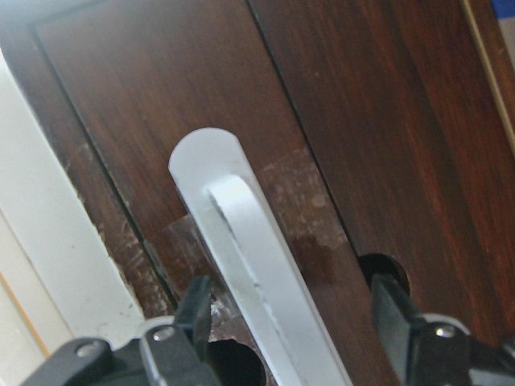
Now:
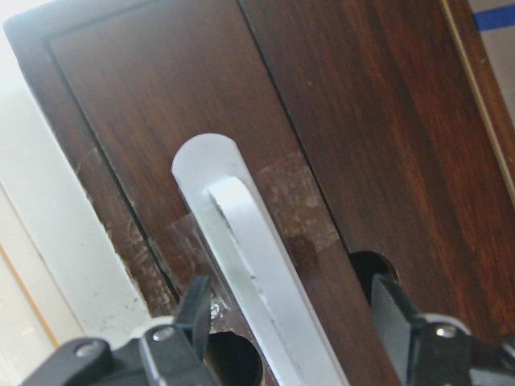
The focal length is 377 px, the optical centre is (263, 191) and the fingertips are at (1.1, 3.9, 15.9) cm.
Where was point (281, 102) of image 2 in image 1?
[286, 94]
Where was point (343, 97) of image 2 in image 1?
[352, 89]
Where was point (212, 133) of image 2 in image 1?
[212, 127]
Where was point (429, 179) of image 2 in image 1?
[442, 178]
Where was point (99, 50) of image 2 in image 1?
[89, 37]
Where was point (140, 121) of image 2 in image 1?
[135, 115]
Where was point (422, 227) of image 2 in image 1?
[434, 229]
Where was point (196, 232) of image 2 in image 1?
[195, 234]
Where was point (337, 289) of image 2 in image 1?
[345, 294]
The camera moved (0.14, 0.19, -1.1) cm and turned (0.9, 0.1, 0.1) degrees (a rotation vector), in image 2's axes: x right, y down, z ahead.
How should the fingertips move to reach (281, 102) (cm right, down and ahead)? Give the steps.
Match in image 1: (286, 94)
Lens distortion: small
Corrected for the turn = (286, 94) rotated by (-0.9, -0.1, -0.1) degrees = (285, 100)
Shift in x = 285 - 281 = 4 px, too small to triangulate
Estimated depth ~ 17.1 cm
Right of the camera = (x - centre x) * depth / focal length = (281 - 263) * 17.1 / 377 = 0.8 cm
Down from the camera = (y - centre y) * depth / focal length = (102 - 191) * 17.1 / 377 = -4.0 cm
From the fingertips = (right, down, depth) - fingertips = (0.8, -4.0, 17.1) - (1.1, 3.9, 15.9) = (-0.3, -7.9, 1.2) cm
Between the fingers? no
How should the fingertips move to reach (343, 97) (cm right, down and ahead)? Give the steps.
Match in image 1: (352, 89)
Lens distortion: small
Corrected for the turn = (352, 89) rotated by (-0.9, -0.1, -0.1) degrees = (351, 95)
Shift in x = 351 - 343 = 8 px, too small to triangulate
Estimated depth ~ 17.8 cm
Right of the camera = (x - centre x) * depth / focal length = (343 - 263) * 17.8 / 377 = 3.8 cm
Down from the camera = (y - centre y) * depth / focal length = (97 - 191) * 17.8 / 377 = -4.4 cm
From the fingertips = (right, down, depth) - fingertips = (3.8, -4.4, 17.8) - (1.1, 3.9, 15.9) = (2.7, -8.3, 1.9) cm
Between the fingers? no
